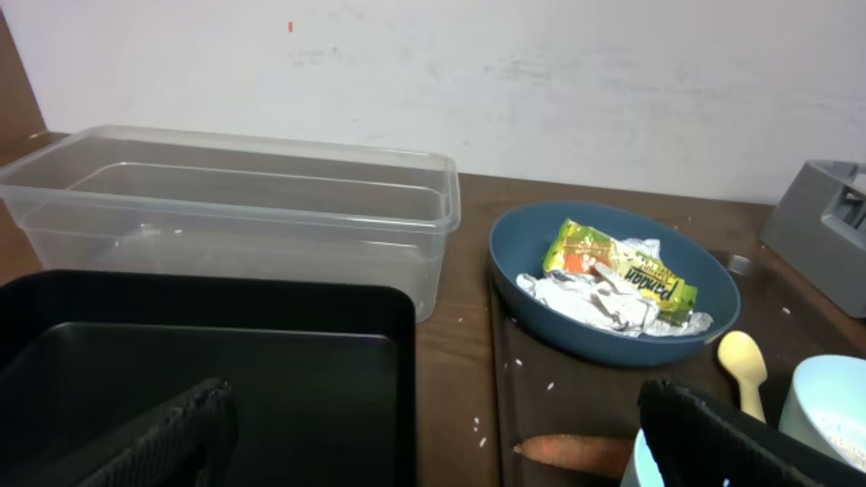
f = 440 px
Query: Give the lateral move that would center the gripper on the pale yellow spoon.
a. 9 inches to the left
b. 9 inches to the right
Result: b
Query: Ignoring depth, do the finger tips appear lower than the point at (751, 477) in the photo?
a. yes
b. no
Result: b
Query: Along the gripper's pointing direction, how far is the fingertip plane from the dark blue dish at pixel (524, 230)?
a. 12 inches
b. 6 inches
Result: a
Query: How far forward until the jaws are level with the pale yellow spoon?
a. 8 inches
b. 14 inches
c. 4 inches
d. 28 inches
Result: a
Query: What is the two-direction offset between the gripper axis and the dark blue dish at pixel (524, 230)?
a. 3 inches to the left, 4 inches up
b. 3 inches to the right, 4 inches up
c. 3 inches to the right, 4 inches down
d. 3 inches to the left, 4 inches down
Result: c
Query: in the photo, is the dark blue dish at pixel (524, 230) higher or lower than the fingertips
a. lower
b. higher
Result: b
